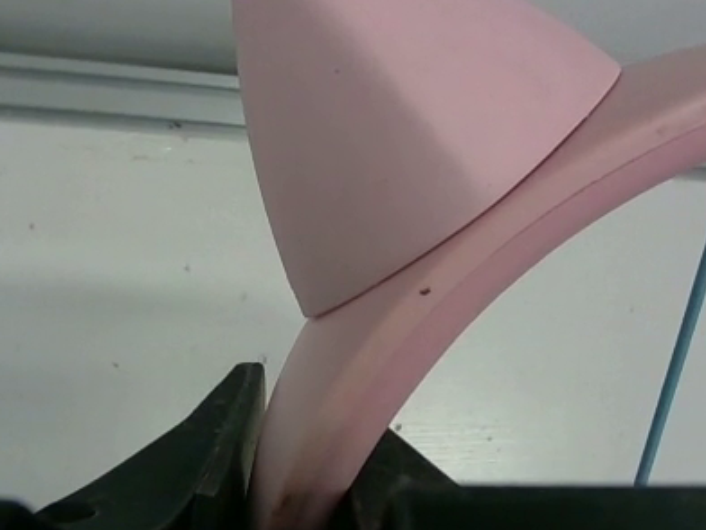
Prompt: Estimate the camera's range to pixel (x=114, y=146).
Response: Roughly 0.492 meters

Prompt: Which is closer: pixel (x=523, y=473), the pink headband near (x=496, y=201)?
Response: The pink headband near (x=496, y=201)

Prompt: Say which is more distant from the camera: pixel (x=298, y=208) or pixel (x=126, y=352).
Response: Pixel (x=126, y=352)

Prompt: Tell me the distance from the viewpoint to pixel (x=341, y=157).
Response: Roughly 0.084 meters

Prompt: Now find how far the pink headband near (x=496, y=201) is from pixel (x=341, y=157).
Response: Roughly 0.019 meters

